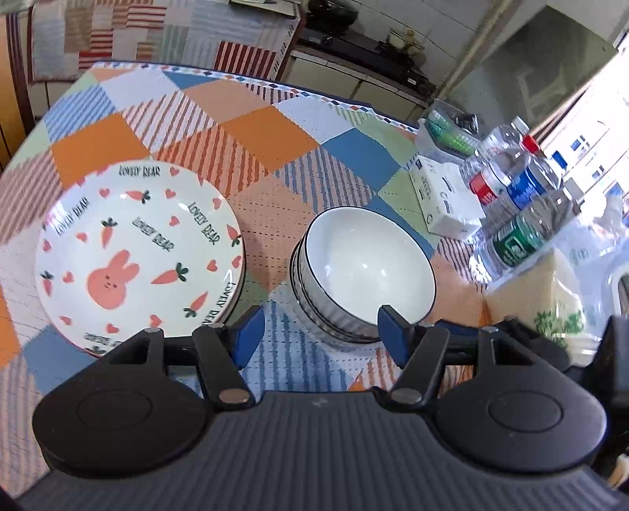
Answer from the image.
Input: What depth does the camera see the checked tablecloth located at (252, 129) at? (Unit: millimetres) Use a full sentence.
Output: The distance between the camera and the checked tablecloth located at (252, 129) comes out to 417 millimetres.
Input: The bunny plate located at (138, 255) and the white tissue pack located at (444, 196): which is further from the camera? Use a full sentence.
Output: Between the bunny plate located at (138, 255) and the white tissue pack located at (444, 196), the greater distance from the camera belongs to the white tissue pack.
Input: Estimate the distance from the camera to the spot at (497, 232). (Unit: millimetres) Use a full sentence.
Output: The spot at (497, 232) appears at a camera distance of 392 millimetres.
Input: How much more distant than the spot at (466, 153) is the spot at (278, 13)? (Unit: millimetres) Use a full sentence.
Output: Seen from the camera, the spot at (278, 13) lies further off than the spot at (466, 153) by about 360 millimetres.
